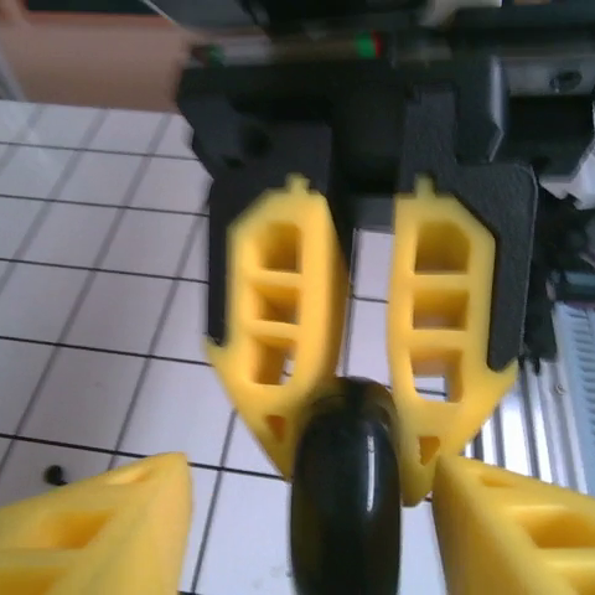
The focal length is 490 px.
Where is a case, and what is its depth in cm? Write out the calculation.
Location: (343, 484)
Opposite edges: (290, 485), (399, 485)
Apparent size = 399 - 290 = 109 px
Actual size ≈ 1.9 cm
Distance = focal length * actual size / apparent size = 490 * 1.9 / 109 = 8.5 cm
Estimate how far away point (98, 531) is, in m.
0.07
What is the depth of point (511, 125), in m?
0.12
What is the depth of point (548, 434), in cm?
44.8
